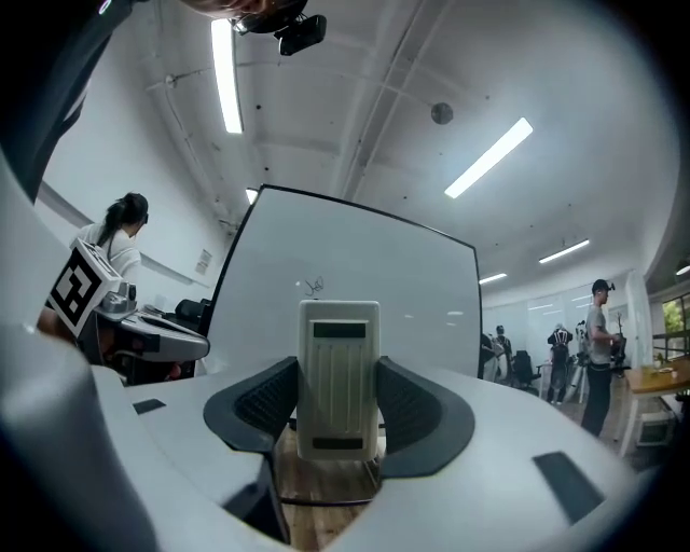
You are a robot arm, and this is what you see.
**depth from camera for the point at (x=350, y=388)
(Unit: millimetres) Answer in JSON.**
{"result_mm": 88}

**Please tell me the depth of the point at (x=419, y=239) as seen from the camera. (Unit: millimetres) Answer in JSON.**
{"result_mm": 775}

**Estimate the depth separation of the point at (x=332, y=248) relative to the eraser @ (x=340, y=376). (Unit: millimetres) Answer in JSON.**
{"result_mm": 564}

**Estimate the distance from the camera to the point at (x=287, y=164). (Unit: millimetres) Answer in JSON.**
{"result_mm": 2364}

**Which one's further back, the point at (x=297, y=205) or the point at (x=391, y=135)? Answer in JSON.**
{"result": "point at (x=391, y=135)"}

**What's the depth to the point at (x=306, y=424)? (Unit: millimetres) Answer in JSON.**
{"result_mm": 78}

